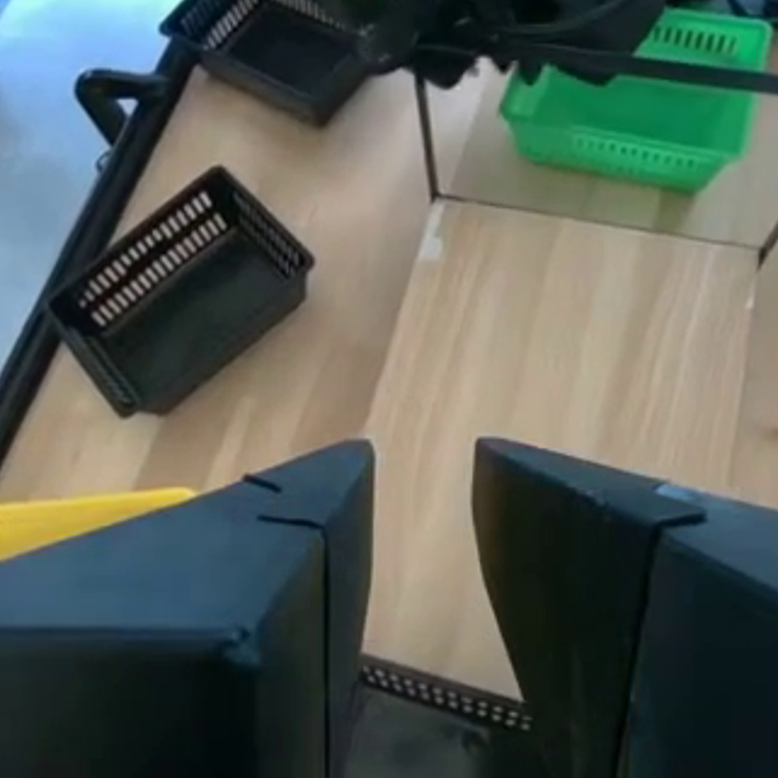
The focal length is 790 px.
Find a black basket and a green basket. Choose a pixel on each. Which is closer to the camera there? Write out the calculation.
Black basket: pixel (195, 282), depth ≈ 58.6 cm
Green basket: pixel (626, 144), depth ≈ 50.4 cm
Comparison: 50.4 < 58.6
Answer: green basket
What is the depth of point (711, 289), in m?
0.492
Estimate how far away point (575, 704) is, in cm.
7.1
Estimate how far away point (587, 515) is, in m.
0.073
